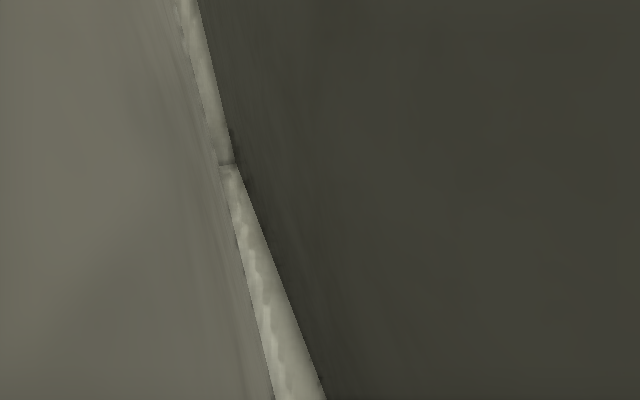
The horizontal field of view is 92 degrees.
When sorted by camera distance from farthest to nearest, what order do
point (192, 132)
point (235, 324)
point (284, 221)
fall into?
1. point (284, 221)
2. point (192, 132)
3. point (235, 324)

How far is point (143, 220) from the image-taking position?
0.055 meters

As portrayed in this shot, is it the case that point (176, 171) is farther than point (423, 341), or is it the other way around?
point (423, 341)

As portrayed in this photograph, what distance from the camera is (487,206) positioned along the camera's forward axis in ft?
0.366

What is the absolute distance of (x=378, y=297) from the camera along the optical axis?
23.3cm

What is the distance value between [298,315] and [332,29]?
2.260 feet

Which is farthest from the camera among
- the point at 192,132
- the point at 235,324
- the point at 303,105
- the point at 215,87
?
the point at 215,87

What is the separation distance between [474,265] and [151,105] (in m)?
0.129

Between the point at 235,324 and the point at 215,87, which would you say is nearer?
the point at 235,324

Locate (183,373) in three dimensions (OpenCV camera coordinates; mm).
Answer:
(-24, 30, 54)

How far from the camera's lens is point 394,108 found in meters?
0.151

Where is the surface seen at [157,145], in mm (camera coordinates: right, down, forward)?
(-45, -15, 86)

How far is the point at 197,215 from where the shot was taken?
0.445ft

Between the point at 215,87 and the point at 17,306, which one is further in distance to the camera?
the point at 215,87

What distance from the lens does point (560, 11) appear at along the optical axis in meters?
0.075

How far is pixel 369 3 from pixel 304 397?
28.48 inches

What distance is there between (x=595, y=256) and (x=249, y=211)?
1.342 m

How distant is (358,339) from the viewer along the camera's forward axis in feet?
1.025

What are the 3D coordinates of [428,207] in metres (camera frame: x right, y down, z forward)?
(0.050, 0.003, 0.145)

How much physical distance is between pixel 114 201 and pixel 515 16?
0.105m

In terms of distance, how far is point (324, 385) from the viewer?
63.2 centimetres

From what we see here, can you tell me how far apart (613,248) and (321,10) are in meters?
0.197

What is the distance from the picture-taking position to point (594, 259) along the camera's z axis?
8.2 centimetres
